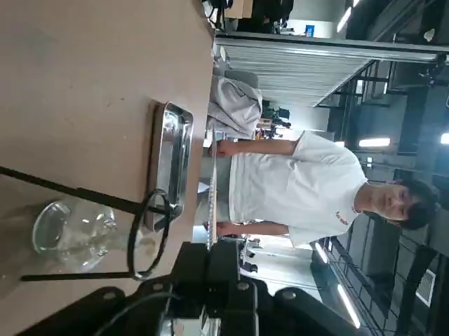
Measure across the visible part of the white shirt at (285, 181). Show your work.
Actual size ≈ 59.2 cm
Edge pixels: (232, 161), (354, 209)
Apparent size = √((354 - 232)² + (209 - 161)²) = 131 px
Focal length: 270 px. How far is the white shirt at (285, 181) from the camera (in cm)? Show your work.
Distance = focal length · actual size / apparent size = 270 · 59.2 / 131 = 122.0 cm
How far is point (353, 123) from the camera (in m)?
5.928
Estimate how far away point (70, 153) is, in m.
0.301
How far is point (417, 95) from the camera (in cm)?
421.4
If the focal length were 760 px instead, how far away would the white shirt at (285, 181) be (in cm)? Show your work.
Distance = focal length · actual size / apparent size = 760 · 59.2 / 131 = 343.5 cm
